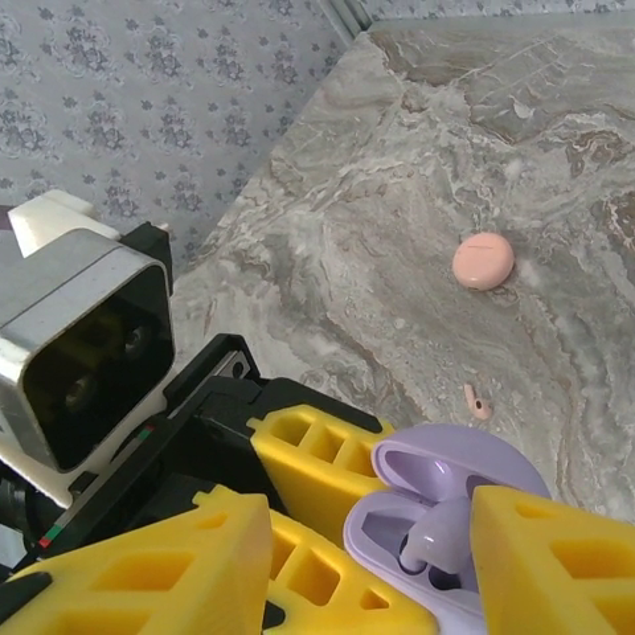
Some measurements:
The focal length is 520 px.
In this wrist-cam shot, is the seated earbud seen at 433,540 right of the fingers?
yes

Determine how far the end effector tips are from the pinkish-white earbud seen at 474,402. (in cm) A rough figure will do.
29 centimeters

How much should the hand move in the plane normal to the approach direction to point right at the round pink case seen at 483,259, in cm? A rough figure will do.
9 centimeters right, then 6 centimeters down

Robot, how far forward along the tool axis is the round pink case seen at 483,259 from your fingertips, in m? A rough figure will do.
0.32 meters

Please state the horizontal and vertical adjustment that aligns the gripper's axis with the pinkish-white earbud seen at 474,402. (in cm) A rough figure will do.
8 centimeters right, then 14 centimeters down

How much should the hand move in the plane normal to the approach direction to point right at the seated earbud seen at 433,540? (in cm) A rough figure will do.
2 centimeters right, then 3 centimeters down

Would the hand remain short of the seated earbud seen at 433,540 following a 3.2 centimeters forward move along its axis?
no

